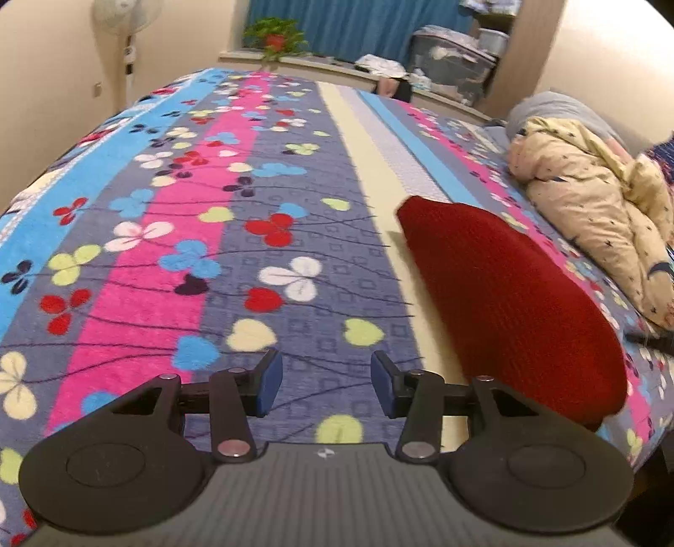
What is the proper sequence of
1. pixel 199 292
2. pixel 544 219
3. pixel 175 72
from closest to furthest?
pixel 199 292 < pixel 544 219 < pixel 175 72

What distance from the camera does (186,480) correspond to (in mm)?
46

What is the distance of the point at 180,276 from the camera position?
0.30 metres

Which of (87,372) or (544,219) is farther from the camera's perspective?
(544,219)

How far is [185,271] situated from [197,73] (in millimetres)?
1210

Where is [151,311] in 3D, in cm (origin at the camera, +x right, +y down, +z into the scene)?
(-16.3, 2.7, 25.7)

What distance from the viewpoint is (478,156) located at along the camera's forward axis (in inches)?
40.75

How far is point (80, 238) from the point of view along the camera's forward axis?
11.42 inches

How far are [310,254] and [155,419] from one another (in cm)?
31.4

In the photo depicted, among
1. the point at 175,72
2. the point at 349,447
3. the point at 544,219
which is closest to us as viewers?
the point at 349,447

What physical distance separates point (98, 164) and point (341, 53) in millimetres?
2410

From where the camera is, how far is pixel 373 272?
14.68 inches

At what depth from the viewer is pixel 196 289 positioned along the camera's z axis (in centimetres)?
29.0

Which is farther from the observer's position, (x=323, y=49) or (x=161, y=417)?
(x=323, y=49)

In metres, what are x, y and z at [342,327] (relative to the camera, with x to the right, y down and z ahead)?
(0.014, 0.045, 0.303)

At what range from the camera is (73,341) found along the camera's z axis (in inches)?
8.13

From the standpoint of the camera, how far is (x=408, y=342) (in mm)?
307

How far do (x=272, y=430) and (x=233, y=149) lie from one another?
512 millimetres

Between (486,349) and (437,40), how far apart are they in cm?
233.6

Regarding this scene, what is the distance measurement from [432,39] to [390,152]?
1835mm

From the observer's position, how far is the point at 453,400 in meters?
0.09

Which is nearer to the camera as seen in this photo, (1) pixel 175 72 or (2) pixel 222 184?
(2) pixel 222 184

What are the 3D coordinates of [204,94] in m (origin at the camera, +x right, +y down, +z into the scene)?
(-0.399, -0.603, 0.823)
